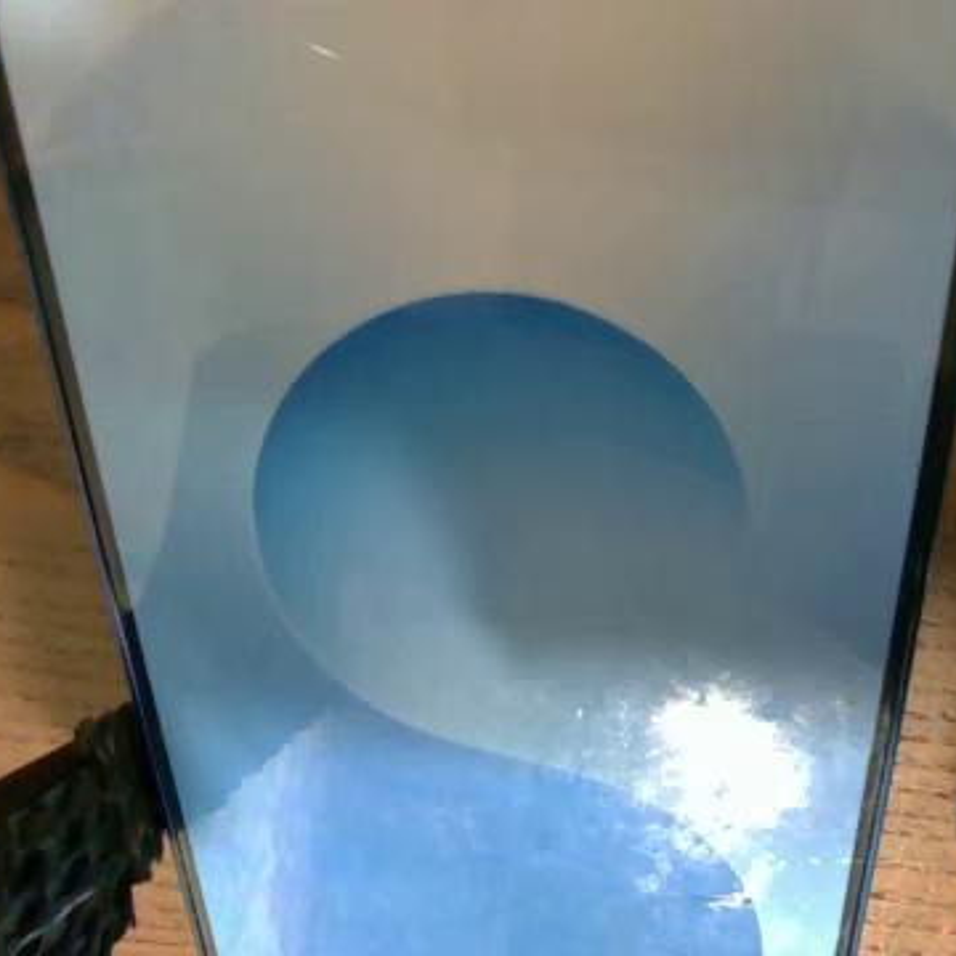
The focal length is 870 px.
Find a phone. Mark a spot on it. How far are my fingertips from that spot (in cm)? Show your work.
Where the fingertips would meet: pixel (558, 784), depth ≈ 9.5 cm
Phone: pixel (503, 266), depth ≈ 6.8 cm
Forward = object depth - fingertip depth = 6.8 - 9.5 = -2.7 cm
Right of the fingertips ≈ -0.4 cm
Down from the fingertips ≈ -5.0 cm
Distance = sqrt(forward^2 + right^2 + down^2) = sqrt((-2.7)^2 + (-0.4)^2 + (-5.0)^2) = 5.7 cm
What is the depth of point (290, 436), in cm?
7.5
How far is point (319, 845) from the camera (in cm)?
9.4
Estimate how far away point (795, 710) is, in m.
0.084
